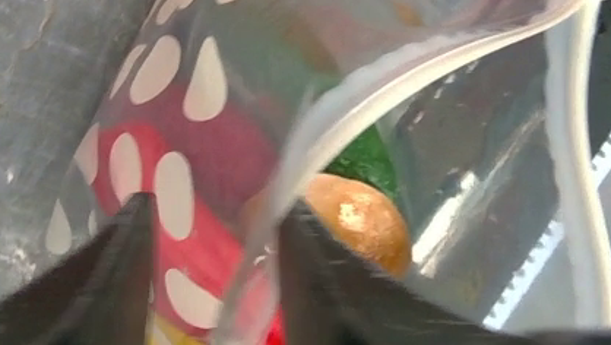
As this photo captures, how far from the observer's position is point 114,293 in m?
0.090

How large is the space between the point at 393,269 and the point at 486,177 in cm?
16.5

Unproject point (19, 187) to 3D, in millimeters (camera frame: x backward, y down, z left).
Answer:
(-339, 9, 161)

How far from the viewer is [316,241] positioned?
0.111 meters

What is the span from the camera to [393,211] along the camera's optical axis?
27.0 centimetres

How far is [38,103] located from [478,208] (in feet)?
0.909

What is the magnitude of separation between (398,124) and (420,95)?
0.024 meters

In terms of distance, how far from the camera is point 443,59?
14.7cm

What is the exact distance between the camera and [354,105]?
0.143 metres

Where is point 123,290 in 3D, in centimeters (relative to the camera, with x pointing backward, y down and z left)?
(-9.8, 1.9, 2.9)

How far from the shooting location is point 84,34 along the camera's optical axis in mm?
348

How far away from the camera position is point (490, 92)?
1.384 feet

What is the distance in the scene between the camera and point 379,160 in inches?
10.60

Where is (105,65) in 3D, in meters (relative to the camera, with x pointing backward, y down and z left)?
(-0.351, -0.062, 0.116)

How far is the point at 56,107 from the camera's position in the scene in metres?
0.344
